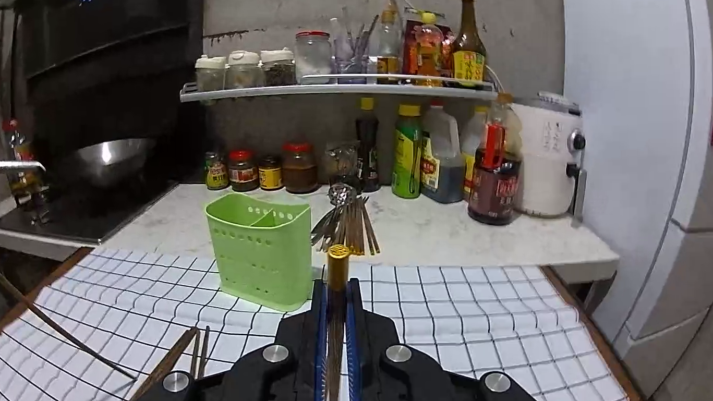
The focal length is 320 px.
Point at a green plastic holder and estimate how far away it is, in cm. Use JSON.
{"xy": [259, 240], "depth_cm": 39.5}
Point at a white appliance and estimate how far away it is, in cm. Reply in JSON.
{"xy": [552, 136], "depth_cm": 60.4}
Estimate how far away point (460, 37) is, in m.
0.65
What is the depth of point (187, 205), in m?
0.80
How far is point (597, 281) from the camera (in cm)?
54.7
